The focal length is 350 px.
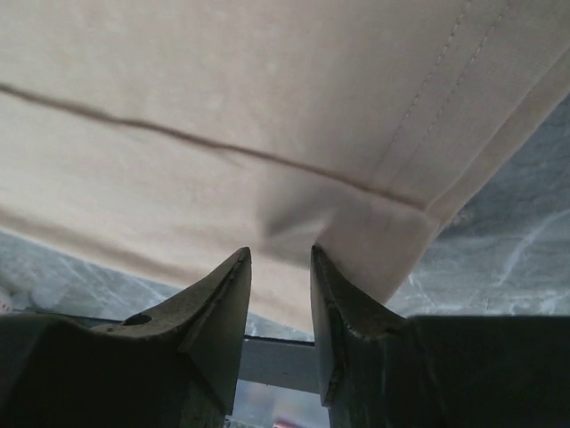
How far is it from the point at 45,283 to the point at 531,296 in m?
0.421

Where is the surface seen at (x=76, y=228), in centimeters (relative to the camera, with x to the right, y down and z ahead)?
(-13.1, 1.0, 21.1)

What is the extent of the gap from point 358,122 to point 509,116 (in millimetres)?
39

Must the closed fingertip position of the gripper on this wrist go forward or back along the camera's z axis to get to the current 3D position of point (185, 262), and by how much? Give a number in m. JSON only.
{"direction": "forward", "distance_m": 0.052}

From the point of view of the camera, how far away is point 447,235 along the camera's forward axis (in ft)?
0.423

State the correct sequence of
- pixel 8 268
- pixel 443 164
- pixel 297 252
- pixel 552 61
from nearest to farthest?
pixel 552 61 → pixel 443 164 → pixel 297 252 → pixel 8 268

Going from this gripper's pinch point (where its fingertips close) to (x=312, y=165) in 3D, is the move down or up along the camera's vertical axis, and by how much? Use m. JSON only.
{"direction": "up", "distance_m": 0.035}

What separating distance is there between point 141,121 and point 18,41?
0.151ft

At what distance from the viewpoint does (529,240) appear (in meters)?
0.118

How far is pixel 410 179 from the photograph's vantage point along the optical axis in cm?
11.3

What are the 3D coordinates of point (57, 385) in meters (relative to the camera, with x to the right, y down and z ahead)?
(-0.024, 0.018, 0.036)

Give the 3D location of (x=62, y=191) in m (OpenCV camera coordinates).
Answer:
(-0.120, -0.011, 0.182)

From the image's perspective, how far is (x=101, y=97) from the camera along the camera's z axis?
0.416 ft

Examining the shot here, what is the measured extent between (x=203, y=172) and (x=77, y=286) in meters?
0.275

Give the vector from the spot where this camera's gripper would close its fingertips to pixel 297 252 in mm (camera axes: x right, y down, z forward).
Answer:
(8, 0, 9)

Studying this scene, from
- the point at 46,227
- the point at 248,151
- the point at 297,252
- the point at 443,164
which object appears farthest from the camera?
the point at 46,227

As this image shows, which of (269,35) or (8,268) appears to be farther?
(8,268)

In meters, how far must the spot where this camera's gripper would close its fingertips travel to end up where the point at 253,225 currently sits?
0.018

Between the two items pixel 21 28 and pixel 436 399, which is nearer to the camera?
pixel 436 399

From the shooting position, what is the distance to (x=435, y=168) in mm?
107

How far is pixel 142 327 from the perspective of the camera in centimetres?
6.7

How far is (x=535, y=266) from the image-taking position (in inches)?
5.00

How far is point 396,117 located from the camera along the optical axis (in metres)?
0.098

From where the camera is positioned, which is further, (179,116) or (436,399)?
(179,116)

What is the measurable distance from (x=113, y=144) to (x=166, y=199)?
0.105ft

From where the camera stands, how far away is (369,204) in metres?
0.124
